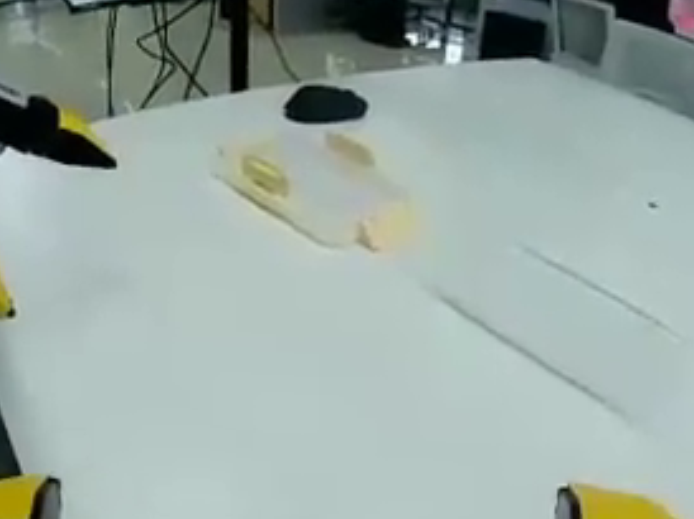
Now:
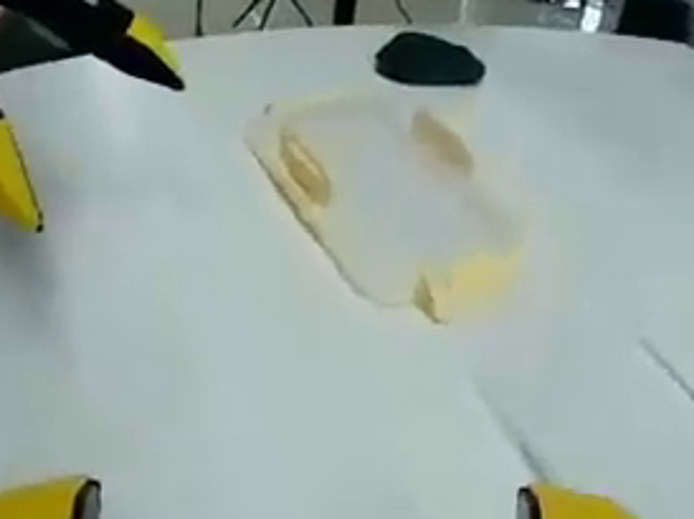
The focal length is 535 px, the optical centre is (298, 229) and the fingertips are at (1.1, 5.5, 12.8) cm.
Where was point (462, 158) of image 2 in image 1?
[367, 157]
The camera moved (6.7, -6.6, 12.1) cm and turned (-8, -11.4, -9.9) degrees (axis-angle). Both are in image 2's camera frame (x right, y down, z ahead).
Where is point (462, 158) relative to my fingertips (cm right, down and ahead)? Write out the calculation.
Same point in image 1: (367, 157)
Lens distortion: small
Corrected for the turn = (367, 157) rotated by (8, 11.4, 9.9) degrees = (502, 97)
Shift in y = 97 - 158 = -61 px
Pixels from centre = 97 - 229 = -132 px
Depth = (focal length × move down - pixels from centre × move ahead) / shift = (535 × (-6.6) - (-132) × 12.1) / (-61) = (-3531 - (-1597.2)) / (-61) = -1933.8 / (-61) = 31.7 cm
Right of the camera ≈ 10.1 cm
Down from the camera ≈ -4.4 cm
Offset = (right, down, depth) - fingertips = (10.1, -4.4, 31.7) - (1.1, 5.5, 12.8) = (9.0, -9.9, 18.9) cm
Between the fingers? no
